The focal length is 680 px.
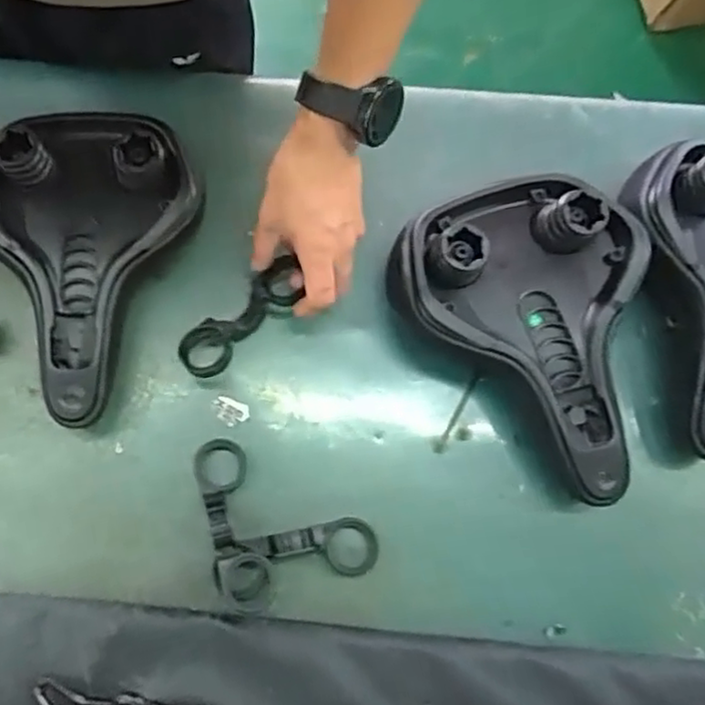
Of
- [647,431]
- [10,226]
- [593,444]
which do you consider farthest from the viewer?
[647,431]

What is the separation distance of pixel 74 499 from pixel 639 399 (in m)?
0.466

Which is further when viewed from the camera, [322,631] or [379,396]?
[379,396]

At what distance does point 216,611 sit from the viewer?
1.643 feet

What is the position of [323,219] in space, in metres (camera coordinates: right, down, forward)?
(-0.025, -0.095, 0.480)

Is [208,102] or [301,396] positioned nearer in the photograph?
[301,396]

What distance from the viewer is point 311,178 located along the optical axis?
0.475 metres

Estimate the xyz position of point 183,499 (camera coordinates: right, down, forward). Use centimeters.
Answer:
(-13.6, 11.4, 52.5)

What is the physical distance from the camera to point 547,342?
553 millimetres

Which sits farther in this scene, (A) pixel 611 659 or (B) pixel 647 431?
(B) pixel 647 431

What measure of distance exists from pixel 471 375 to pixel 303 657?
0.252m

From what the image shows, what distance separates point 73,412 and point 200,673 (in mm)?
207

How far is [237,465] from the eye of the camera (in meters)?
0.536

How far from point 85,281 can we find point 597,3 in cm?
144.9

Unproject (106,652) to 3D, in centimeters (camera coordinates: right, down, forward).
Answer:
(-18.0, 21.3, 47.6)

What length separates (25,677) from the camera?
0.456 meters

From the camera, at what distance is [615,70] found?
148.4 cm

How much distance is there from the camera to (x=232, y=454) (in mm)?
538

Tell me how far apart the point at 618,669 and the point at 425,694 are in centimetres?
13.7

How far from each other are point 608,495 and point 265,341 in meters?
0.283

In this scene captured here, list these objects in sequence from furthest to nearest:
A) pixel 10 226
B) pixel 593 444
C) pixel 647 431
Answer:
pixel 647 431
pixel 593 444
pixel 10 226

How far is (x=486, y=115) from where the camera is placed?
67.2cm

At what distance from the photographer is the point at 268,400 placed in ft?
1.819
